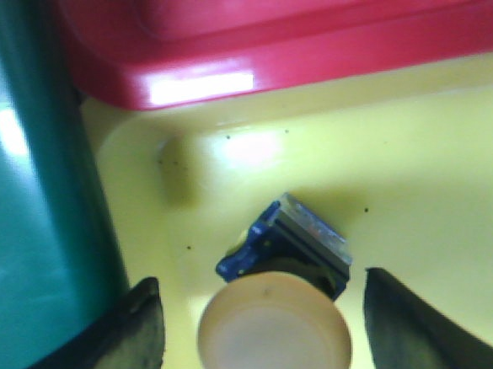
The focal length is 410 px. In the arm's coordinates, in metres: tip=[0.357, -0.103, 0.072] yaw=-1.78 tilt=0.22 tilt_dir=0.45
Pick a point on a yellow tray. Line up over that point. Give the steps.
Yellow tray: pixel (410, 157)
Going straight down, the gripper lands at: (269, 306)
Offset right in the picture ≈ 0.048 m
Offset up in the picture ≈ 0.036 m
Picture right, in the arm's axes = (cos(yaw), sin(yaw)) = (cos(-1.78), sin(-1.78)) = (-0.208, -0.978)
Picture up, in the arm's axes = (-sin(yaw), cos(yaw)) = (0.978, -0.208)
Move = offset right × picture right + offset up × picture up = 0.048 × (-0.208, -0.978) + 0.036 × (0.978, -0.208) = (0.025, -0.054) m
Target = tip + move = (0.357, -0.103) + (0.025, -0.054) = (0.382, -0.157) m
Length of the move = √(0.025² + (-0.054)²) = 0.060 m
Lined up to begin with (within 0.02 m)? 0.060 ≥ 0.02, so no
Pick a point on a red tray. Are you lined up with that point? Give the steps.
Red tray: pixel (141, 54)
Going straight down, the gripper lands at: (269, 306)
Offset right in the picture ≈ -0.045 m
Offset up in the picture ≈ 0.073 m
Picture right, in the arm's axes = (cos(yaw), sin(yaw)) = (cos(-1.78), sin(-1.78)) = (-0.208, -0.978)
Picture up, in the arm's axes = (-sin(yaw), cos(yaw)) = (0.978, -0.208)
Move = offset right × picture right + offset up × picture up = -0.045 × (-0.208, -0.978) + 0.073 × (0.978, -0.208) = (0.081, 0.029) m
Target = tip + move = (0.357, -0.103) + (0.081, 0.029) = (0.438, -0.074) m
Length of the move = √(0.081² + 0.029²) = 0.086 m
Lined up (within 0.02 m)? 0.086 ≥ 0.02, so no
